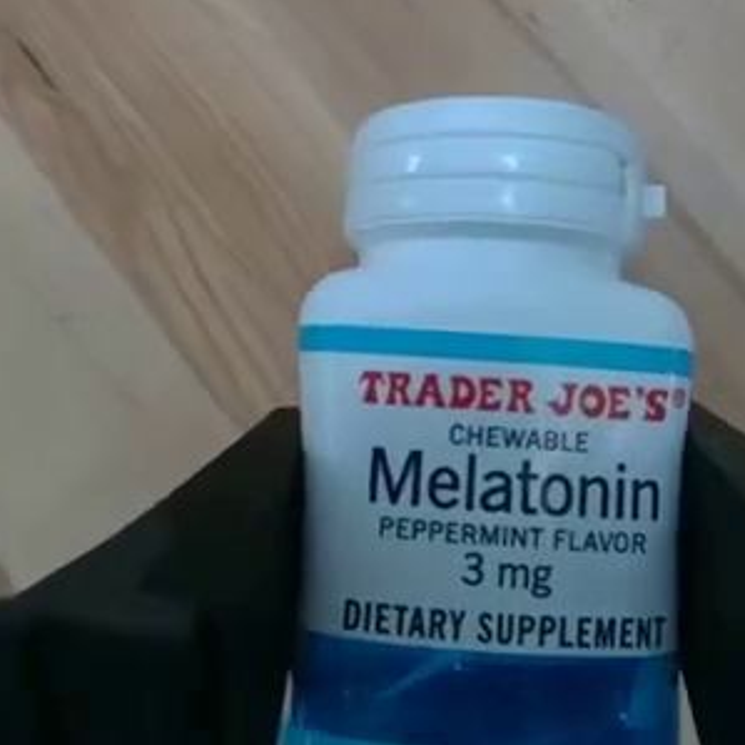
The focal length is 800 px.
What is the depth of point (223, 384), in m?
0.129
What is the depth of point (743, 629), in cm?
6.9
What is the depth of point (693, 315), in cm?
12.5
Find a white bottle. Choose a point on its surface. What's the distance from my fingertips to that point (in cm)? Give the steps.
Where the fingertips would meet: at (457, 444), depth ~ 10.9 cm
White bottle: at (499, 362), depth ~ 8.3 cm
Forward = object depth - fingertip depth = 8.3 - 10.9 = -2.6 cm
Right of the fingertips ~ 0.2 cm
Down from the fingertips ~ -1.3 cm
Straight-line distance = sqrt(forward**2 + right**2 + down**2) = sqrt((-2.6)**2 + 0.2**2 + (-1.3)**2) = 2.9 cm
